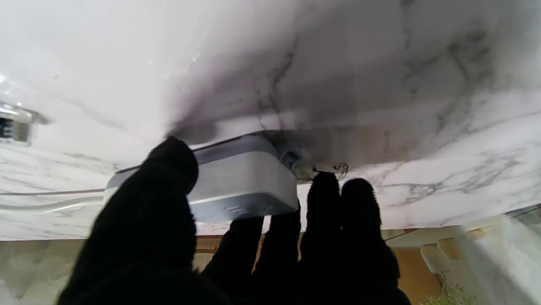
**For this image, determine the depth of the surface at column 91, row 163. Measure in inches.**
~5.2 inches

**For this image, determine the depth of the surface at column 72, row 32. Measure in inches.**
~2.4 inches

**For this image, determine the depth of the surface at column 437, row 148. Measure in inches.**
~5.2 inches

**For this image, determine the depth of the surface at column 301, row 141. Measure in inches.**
~4.7 inches

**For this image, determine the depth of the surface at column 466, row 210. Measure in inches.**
~11.4 inches

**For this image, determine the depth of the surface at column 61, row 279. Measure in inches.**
~22.2 inches

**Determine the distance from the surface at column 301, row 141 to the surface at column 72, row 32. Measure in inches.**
~3.6 inches

